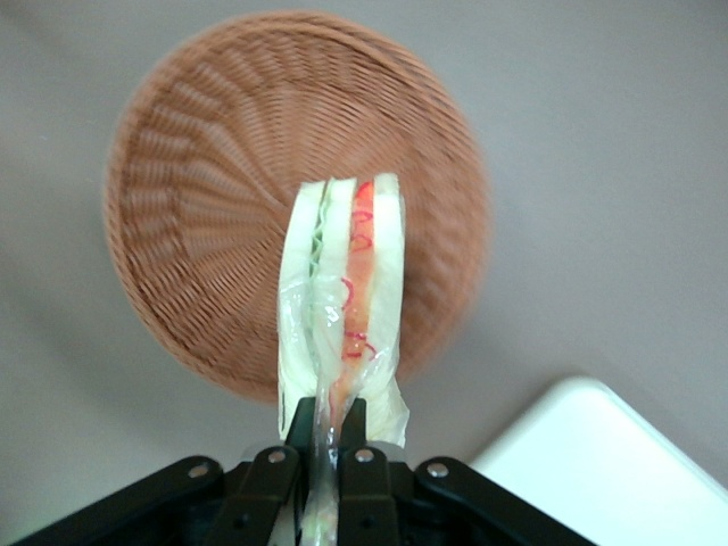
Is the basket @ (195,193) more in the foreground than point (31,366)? Yes
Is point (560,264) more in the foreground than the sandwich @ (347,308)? No
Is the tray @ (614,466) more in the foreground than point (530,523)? No
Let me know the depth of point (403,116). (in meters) Roughly 0.338 meters
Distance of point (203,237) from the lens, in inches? Roughly 15.0 inches
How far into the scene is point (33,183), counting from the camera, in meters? Roughly 0.402 meters
